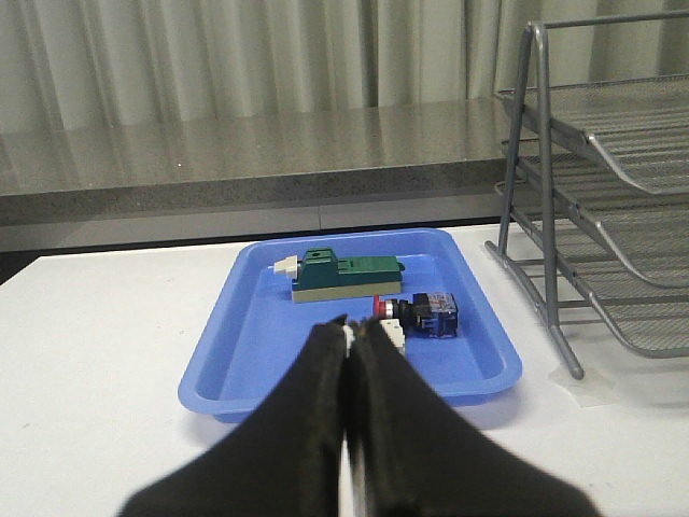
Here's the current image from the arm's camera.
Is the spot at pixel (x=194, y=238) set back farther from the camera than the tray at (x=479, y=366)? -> yes
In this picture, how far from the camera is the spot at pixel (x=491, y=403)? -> 40.4 centimeters
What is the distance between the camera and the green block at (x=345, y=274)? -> 56.3 centimeters
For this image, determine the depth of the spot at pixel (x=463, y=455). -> 6.8 centimeters
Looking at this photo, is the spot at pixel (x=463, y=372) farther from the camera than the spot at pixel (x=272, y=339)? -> no
